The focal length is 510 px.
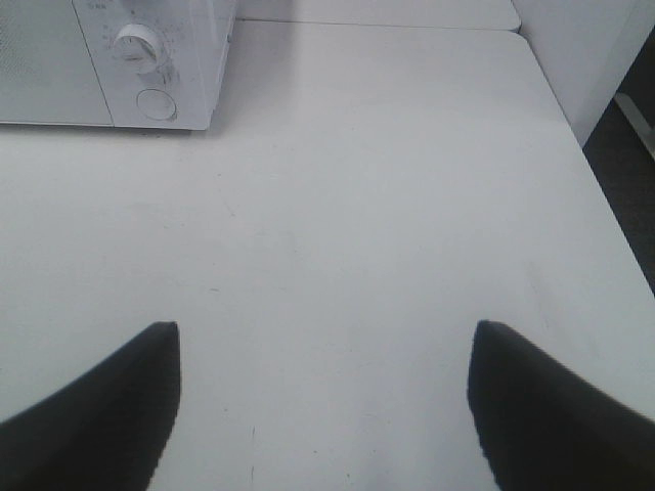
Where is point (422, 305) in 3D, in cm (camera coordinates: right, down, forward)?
(7.7, 6.4, 41.4)

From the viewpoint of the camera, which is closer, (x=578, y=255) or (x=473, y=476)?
(x=473, y=476)

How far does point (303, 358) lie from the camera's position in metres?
0.379

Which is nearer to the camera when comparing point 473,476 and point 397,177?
point 473,476

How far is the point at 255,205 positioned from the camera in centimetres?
47.4

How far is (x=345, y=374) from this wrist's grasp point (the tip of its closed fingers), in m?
0.264

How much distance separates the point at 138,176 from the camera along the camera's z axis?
0.490 m

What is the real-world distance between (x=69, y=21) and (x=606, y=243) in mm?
502

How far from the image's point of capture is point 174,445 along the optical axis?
1.109 ft

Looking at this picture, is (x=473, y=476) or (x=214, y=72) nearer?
(x=473, y=476)

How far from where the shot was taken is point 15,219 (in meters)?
0.451

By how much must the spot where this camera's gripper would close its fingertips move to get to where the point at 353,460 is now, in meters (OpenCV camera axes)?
(0.017, 0.122, 0.215)

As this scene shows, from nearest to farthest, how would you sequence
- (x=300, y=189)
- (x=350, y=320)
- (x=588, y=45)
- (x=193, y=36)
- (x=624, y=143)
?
(x=350, y=320)
(x=193, y=36)
(x=300, y=189)
(x=588, y=45)
(x=624, y=143)

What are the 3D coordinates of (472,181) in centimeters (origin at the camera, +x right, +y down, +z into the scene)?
(14.5, -4.4, 51.1)

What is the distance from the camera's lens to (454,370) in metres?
0.378

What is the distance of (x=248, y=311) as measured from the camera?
40.2cm

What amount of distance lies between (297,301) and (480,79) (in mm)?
387

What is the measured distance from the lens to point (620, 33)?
49.8 cm

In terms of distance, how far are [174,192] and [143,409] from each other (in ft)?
1.322

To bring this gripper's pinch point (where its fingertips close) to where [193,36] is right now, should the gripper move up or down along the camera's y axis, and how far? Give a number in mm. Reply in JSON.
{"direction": "up", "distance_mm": 192}

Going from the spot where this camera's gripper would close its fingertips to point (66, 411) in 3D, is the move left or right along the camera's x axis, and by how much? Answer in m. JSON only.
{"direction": "left", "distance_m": 0.040}

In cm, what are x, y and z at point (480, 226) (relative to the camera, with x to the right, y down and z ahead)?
(14.2, 0.1, 47.2)

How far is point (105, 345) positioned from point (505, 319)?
30.7 cm

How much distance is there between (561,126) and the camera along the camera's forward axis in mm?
577

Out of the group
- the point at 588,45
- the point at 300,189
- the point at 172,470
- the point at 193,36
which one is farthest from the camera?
the point at 588,45

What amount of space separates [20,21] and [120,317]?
258mm
